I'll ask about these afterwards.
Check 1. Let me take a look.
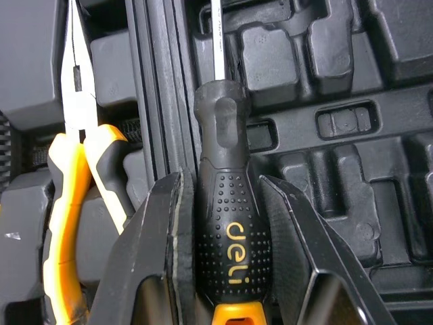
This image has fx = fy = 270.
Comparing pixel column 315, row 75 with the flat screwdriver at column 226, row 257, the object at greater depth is pixel column 315, row 75.
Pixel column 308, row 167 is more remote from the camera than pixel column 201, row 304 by 0.04 metres.
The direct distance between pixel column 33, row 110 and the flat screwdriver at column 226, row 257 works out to 0.13 metres.
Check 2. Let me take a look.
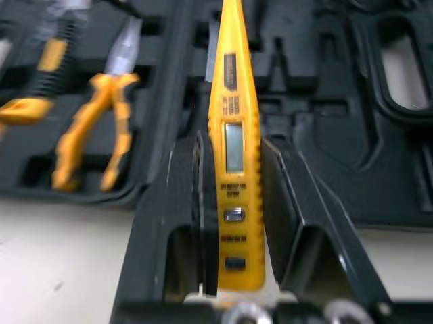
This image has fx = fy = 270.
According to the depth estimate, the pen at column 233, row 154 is 0.08 metres from the camera.
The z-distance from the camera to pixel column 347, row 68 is 0.19 metres.
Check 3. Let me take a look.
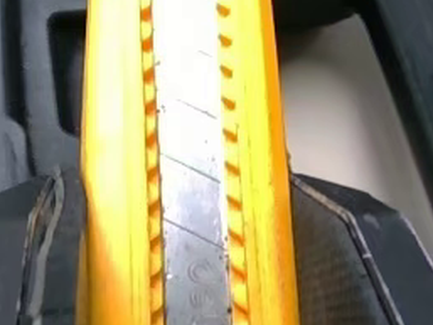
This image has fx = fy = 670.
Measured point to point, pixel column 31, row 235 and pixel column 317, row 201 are 0.03 metres apart.
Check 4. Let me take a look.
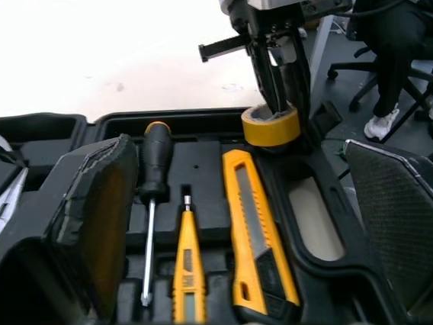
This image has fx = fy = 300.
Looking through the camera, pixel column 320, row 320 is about 0.16 metres away.
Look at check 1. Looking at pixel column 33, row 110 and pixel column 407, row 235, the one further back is pixel column 33, row 110.
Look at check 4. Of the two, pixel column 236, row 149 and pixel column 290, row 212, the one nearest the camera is pixel column 290, row 212.
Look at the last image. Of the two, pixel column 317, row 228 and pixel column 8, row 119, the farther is pixel column 8, row 119.
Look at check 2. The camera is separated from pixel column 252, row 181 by 0.08 metres.
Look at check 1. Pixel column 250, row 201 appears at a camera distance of 0.08 metres.
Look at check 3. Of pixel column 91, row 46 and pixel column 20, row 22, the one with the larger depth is pixel column 20, row 22.
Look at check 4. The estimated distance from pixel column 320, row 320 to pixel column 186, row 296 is 0.08 metres.
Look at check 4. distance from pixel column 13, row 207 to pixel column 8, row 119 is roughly 0.09 metres
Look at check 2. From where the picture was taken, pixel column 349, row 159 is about 0.17 metres away.
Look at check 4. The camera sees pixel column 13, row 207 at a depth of 0.20 metres.
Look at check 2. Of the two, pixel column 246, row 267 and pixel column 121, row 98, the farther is pixel column 121, row 98.
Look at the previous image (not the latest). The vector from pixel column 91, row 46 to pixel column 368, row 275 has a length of 0.06 metres.
